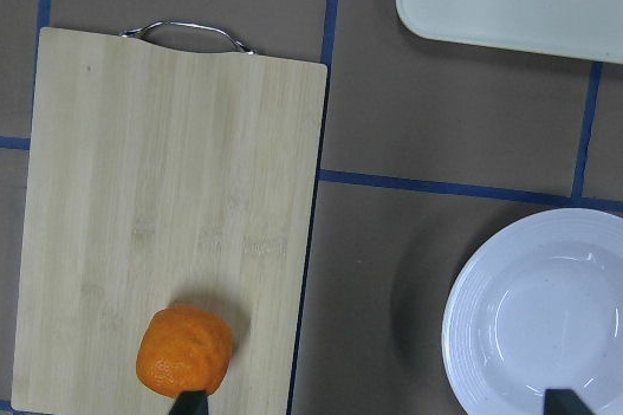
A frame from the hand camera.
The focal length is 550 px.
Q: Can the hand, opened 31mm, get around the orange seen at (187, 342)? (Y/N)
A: N
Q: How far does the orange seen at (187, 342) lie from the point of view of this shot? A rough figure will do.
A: approx. 426mm
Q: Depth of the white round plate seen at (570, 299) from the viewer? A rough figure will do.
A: approx. 509mm
